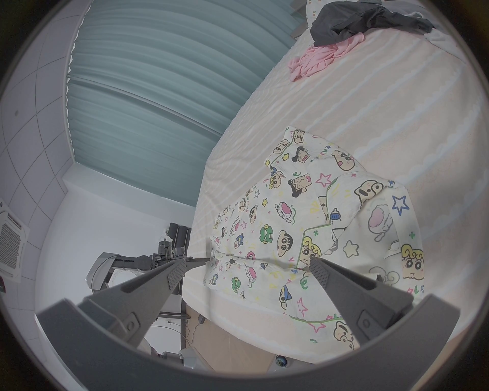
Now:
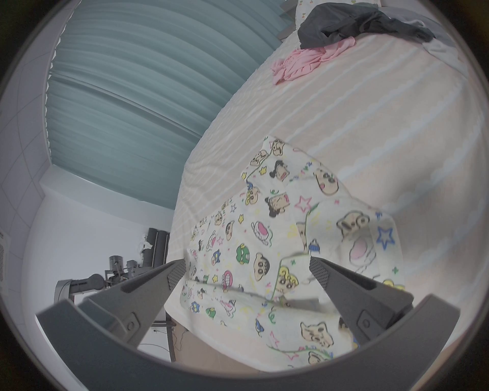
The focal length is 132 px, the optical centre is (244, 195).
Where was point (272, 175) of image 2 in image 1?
[294, 159]
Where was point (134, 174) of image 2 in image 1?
[156, 171]
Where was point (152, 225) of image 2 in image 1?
[173, 221]
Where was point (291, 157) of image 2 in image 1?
[312, 143]
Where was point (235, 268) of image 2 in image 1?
[258, 248]
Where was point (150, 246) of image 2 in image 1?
[170, 240]
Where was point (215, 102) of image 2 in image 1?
[235, 101]
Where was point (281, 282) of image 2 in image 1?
[305, 253]
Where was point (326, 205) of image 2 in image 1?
[344, 178]
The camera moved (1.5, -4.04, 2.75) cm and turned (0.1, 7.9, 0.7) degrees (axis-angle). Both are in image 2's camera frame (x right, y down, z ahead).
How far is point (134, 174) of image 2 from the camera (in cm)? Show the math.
Same point in image 1: (156, 171)
Lens distortion: too large to triangulate
Depth ≈ 159.1 cm
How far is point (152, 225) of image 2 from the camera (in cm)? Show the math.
Same point in image 1: (173, 221)
Lens distortion: too large to triangulate
Depth ≈ 199.5 cm
